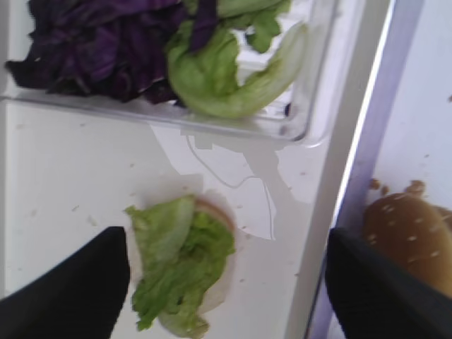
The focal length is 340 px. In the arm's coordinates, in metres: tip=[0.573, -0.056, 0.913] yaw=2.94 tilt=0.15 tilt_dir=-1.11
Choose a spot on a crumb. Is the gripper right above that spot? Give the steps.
Crumb: pixel (374, 185)
Where the gripper would land: (243, 156)
Gap right in the image ~ 0.096 m
Gap up in the image ~ -0.019 m
Image right, in the arm's axes = (cos(yaw), sin(yaw)) = (cos(2.94), sin(2.94)) = (-0.980, 0.200)
Image up, in the arm's axes = (-sin(yaw), cos(yaw)) = (-0.200, -0.980)
Move = gap right * image right + gap up * image up = 0.096 * (-0.980, 0.200) + (-0.019) * (-0.200, -0.980) = (-0.090, 0.038) m
Goal = tip + move = (0.573, -0.056) + (-0.090, 0.038) = (0.483, -0.018) m
Length of the move = sqrt((-0.090)**2 + 0.038**2) = 0.098 m
Lined up (within 0.02 m)? 0.098 >= 0.02, so no
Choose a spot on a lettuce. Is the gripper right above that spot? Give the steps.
Lettuce: pixel (203, 78)
Where the gripper would land: (243, 156)
Gap right in the image ~ -0.028 m
Gap up in the image ~ 0.056 m
Image right, in the arm's axes = (cos(yaw), sin(yaw)) = (cos(2.94), sin(2.94)) = (-0.980, 0.200)
Image up, in the arm's axes = (-sin(yaw), cos(yaw)) = (-0.200, -0.980)
Move = gap right * image right + gap up * image up = -0.028 * (-0.980, 0.200) + 0.056 * (-0.200, -0.980) = (0.016, -0.060) m
Goal = tip + move = (0.573, -0.056) + (0.016, -0.060) = (0.589, -0.116) m
Length of the move = sqrt(0.016**2 + (-0.060)**2) = 0.062 m
Lined up (within 0.02 m)? 0.062 >= 0.02, so no
